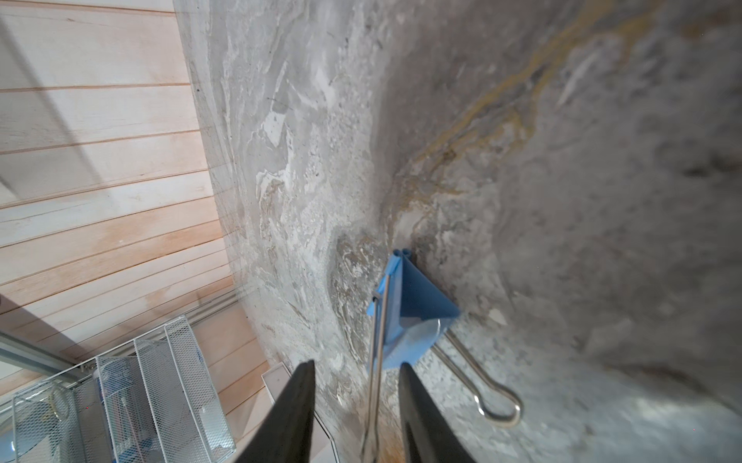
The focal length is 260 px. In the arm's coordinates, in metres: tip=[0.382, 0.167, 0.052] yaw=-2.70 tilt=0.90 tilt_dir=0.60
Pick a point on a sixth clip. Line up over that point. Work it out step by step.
Sixth clip: pixel (417, 296)
Going straight down, the gripper lands at: (393, 346)
Gap right in the image: about -0.001 m
Gap up in the image: about 0.019 m
Image right, in the arm's axes = (cos(yaw), sin(yaw)) = (cos(-2.70), sin(-2.70)) = (-0.904, -0.427)
Image up, in the arm's axes = (-sin(yaw), cos(yaw)) = (0.427, -0.904)
Move = gap right * image right + gap up * image up = -0.001 * (-0.904, -0.427) + 0.019 * (0.427, -0.904) = (0.009, -0.017) m
New position = tip + move = (0.382, 0.167) + (0.009, -0.017) = (0.391, 0.150) m
Distance to move = sqrt(0.009^2 + (-0.017)^2) = 0.019 m
Lined up to begin with (within 0.02 m)? 0.019 < 0.02, so yes
